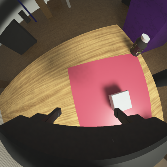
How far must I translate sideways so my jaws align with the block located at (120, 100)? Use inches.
4 to the right
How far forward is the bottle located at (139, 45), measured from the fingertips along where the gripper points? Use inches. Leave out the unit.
3
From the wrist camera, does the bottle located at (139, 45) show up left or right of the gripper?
right
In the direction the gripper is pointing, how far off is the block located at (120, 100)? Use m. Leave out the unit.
0.08
